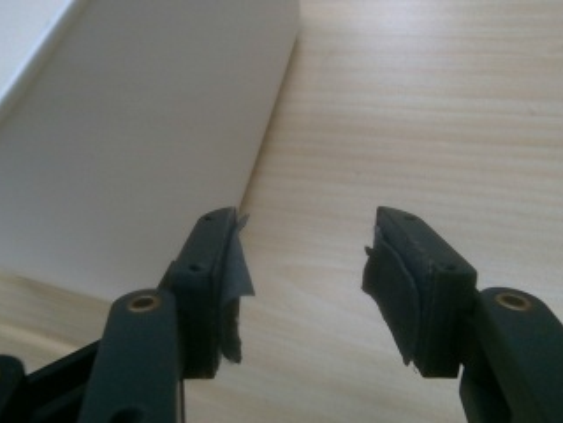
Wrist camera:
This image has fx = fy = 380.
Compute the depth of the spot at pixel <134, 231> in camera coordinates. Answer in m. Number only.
0.158
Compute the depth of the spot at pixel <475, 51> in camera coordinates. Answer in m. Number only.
0.242
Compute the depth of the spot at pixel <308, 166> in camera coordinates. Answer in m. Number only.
0.233
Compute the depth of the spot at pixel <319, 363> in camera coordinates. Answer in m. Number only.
0.184
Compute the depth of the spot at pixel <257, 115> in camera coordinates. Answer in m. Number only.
0.230
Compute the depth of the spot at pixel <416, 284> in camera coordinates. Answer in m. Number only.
0.077
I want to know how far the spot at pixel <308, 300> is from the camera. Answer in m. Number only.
0.198
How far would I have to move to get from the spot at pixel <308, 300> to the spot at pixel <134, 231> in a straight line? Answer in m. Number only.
0.093
